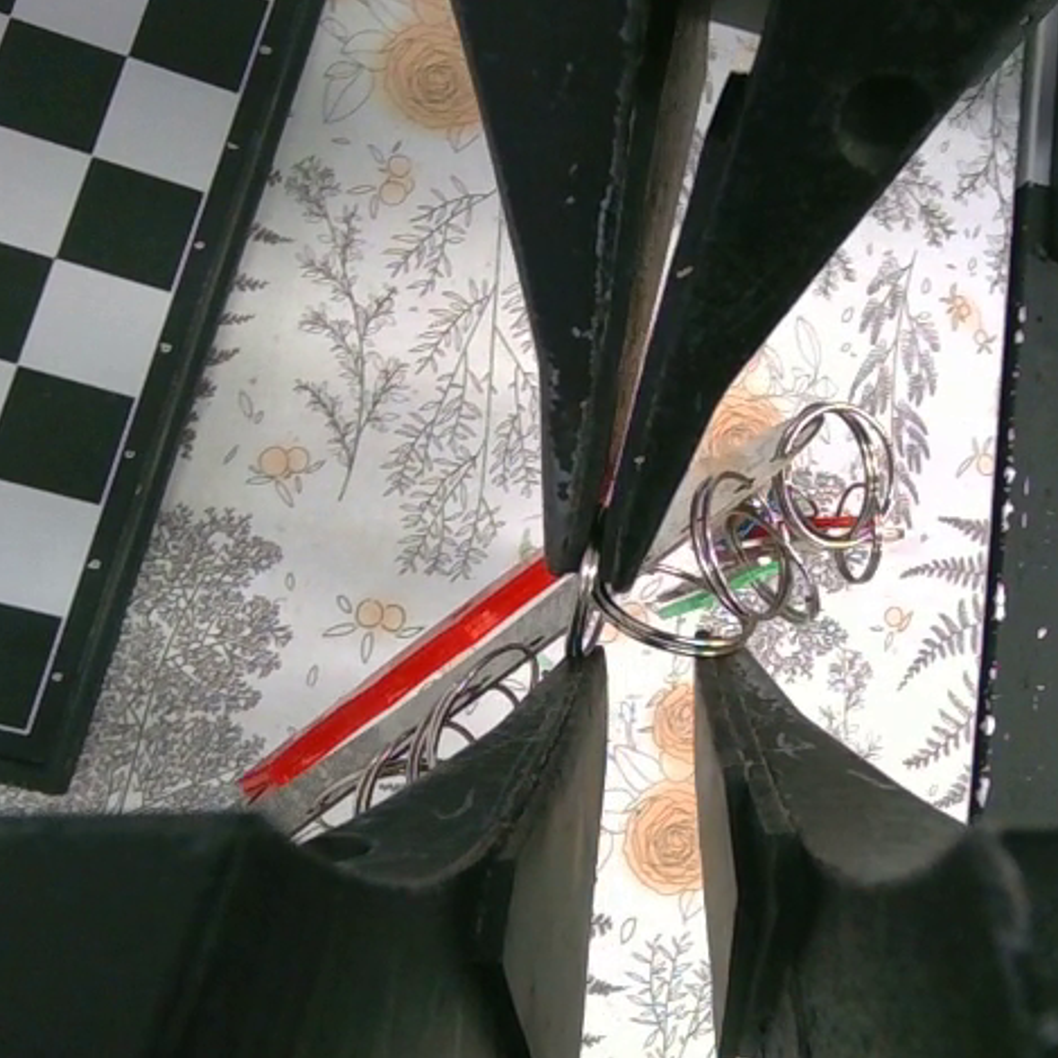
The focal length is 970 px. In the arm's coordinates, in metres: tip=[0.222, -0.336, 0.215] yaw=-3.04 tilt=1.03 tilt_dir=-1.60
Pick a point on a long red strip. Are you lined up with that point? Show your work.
Long red strip: pixel (501, 603)
Going straight down, the gripper lands at: (543, 667)
Error right in the image: about -0.014 m
Error up in the image: about 0.022 m
Image right, in the arm's axes = (cos(yaw), sin(yaw)) = (cos(-3.04), sin(-3.04)) = (-0.995, -0.101)
Image up, in the arm's axes = (-sin(yaw), cos(yaw)) = (0.101, -0.995)
Move = error right * image right + error up * image up = -0.014 * (-0.995, -0.101) + 0.022 * (0.101, -0.995) = (0.016, -0.020) m
Target = tip + move = (0.222, -0.336) + (0.016, -0.020) = (0.238, -0.356) m
Distance to move = sqrt(0.016^2 + (-0.020)^2) = 0.026 m
Lined up (within 0.02 m)? 0.026 >= 0.02, so no
